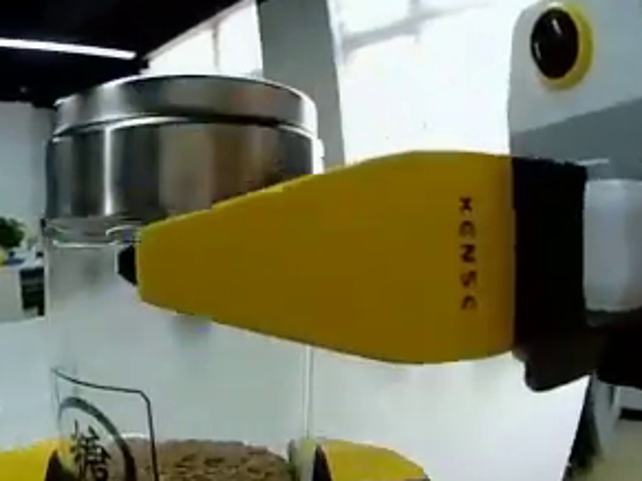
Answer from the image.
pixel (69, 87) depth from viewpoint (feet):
15.4
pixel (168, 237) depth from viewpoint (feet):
0.2
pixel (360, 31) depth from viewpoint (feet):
8.8
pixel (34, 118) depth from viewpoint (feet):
14.9
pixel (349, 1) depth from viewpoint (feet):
8.8
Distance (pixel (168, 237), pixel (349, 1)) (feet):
10.0
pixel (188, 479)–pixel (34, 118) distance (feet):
18.8
